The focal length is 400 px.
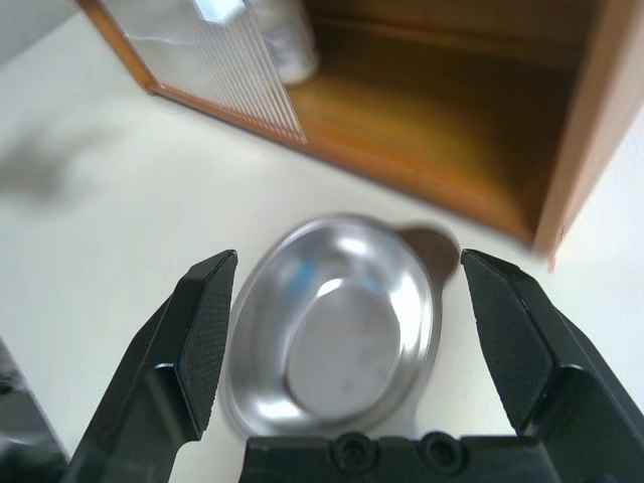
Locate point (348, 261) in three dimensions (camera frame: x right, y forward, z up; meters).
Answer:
(0.021, 0.257, -0.013)

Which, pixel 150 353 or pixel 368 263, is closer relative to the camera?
pixel 150 353

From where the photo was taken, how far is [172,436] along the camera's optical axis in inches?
2.91

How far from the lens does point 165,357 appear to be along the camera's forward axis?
6.9cm

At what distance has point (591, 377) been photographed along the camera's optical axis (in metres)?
0.07

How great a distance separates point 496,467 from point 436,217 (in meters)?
0.21

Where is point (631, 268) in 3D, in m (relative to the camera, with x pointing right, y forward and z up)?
(0.166, 0.207, -0.014)

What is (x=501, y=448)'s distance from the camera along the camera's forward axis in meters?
0.06

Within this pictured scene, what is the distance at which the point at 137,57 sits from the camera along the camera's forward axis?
1.437 ft

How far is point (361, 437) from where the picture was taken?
64mm

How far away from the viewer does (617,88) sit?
139 millimetres

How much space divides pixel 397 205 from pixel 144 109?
0.38 metres

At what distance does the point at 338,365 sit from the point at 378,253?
2.85 inches

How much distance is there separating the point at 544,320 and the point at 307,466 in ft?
0.17

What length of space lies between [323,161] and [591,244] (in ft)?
0.62

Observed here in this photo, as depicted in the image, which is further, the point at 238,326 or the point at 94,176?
the point at 94,176

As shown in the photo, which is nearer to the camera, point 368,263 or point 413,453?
point 413,453

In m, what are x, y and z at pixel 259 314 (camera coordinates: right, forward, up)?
(-0.036, 0.251, -0.046)

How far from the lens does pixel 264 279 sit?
0.25 meters

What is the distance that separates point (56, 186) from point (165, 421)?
1.592 feet

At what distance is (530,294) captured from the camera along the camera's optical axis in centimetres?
8.2

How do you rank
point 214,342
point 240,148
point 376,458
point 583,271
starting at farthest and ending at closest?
point 240,148 → point 583,271 → point 214,342 → point 376,458

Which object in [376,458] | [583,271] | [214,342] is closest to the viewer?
[376,458]
